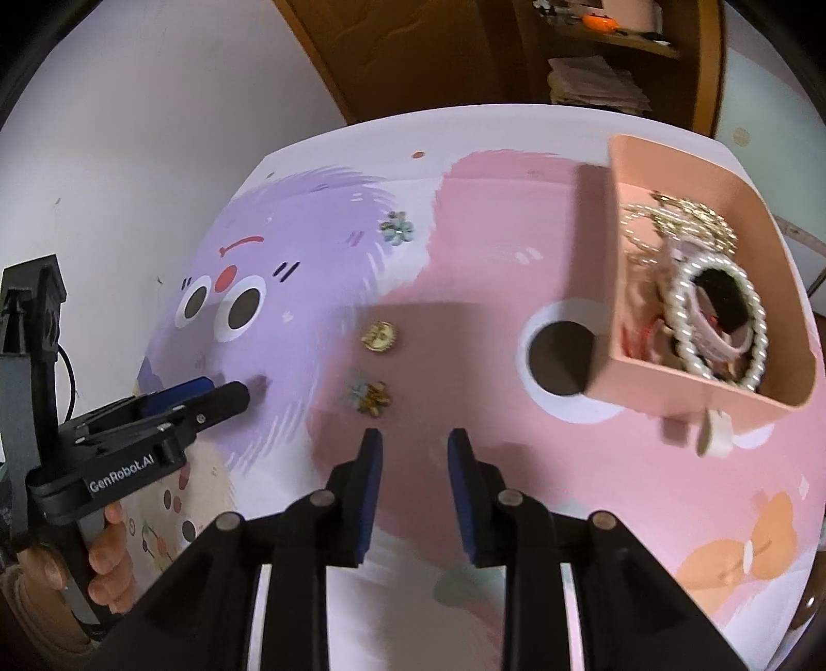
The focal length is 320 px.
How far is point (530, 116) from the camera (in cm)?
24.1
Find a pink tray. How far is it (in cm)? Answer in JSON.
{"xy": [666, 385], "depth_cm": 9.1}
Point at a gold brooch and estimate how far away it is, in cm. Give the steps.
Pixel: (380, 336)
Edge pixels: (370, 351), (391, 323)
Size in the image = sqrt((391 - 370)^2 + (351 - 323)^2) = 35 px
True size: about 2.0 cm
Distance = focal length * true size / size in the image = 320 * 2.0 / 35 = 18.3 cm
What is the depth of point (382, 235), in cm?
22.1
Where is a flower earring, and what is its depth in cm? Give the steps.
Pixel: (369, 396)
Edge pixels: (366, 382), (378, 417)
Size in the image = sqrt((378 - 366)^2 + (417 - 382)^2) = 37 px
True size: about 2.0 cm
Distance = focal length * true size / size in the image = 320 * 2.0 / 37 = 17.3 cm
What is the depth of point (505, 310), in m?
0.167
